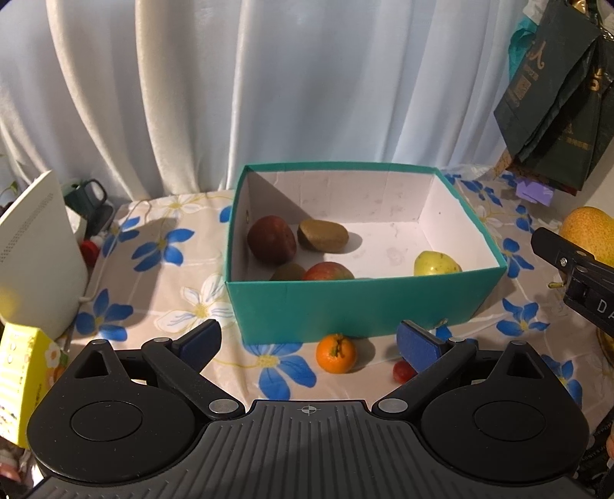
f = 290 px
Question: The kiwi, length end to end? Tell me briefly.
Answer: around 7.0 centimetres

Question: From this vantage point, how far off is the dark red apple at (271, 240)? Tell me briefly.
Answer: Somewhere near 34.1 centimetres.

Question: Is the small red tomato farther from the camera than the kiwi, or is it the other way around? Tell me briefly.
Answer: The kiwi.

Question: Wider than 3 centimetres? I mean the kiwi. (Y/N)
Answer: Y

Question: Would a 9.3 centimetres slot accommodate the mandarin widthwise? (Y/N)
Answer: Y

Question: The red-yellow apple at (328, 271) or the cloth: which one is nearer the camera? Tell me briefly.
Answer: The red-yellow apple, I think.

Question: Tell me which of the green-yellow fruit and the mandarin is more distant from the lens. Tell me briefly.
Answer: The green-yellow fruit.

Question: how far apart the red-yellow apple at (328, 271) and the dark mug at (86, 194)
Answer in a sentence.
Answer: I get 47.0 centimetres.

